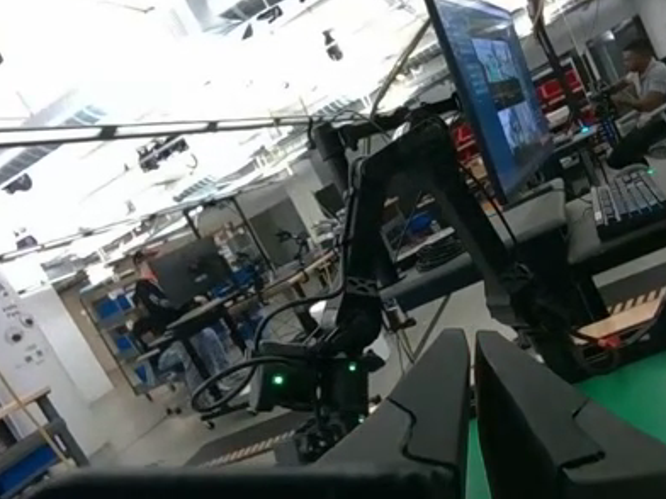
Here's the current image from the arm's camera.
(1) Work out how far the point at <299, 372> is from the camera's viewpoint.
[A] 0.5 feet [B] 1.0 feet [C] 0.3 feet [D] 2.0 feet
Solution: [D] 2.0 feet
(2) Work out how far the point at <2, 235> is from the camera's viewpoint.
[A] 130.3 feet [B] 17.1 feet [C] 66.3 feet [D] 33.7 feet
Solution: [B] 17.1 feet
(3) Work out how far the point at <321, 394> is from the camera's viewpoint.
[A] 2.0 feet [B] 1.1 feet
Solution: [A] 2.0 feet
